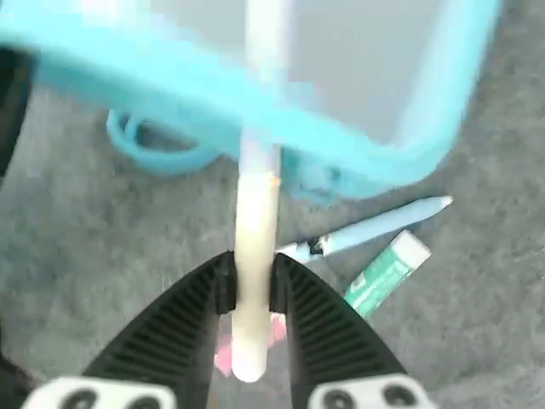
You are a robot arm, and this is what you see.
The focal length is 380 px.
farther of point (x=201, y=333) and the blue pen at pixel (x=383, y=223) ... The blue pen at pixel (x=383, y=223).
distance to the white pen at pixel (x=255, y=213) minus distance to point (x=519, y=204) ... -9.2 cm.
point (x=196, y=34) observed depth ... 18.6 cm.
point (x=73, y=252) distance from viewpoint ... 22.4 cm.
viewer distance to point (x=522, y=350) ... 25.1 cm.
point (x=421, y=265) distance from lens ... 23.1 cm.
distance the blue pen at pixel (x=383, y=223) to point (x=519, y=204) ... 7.9 cm.
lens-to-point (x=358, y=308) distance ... 22.5 cm.
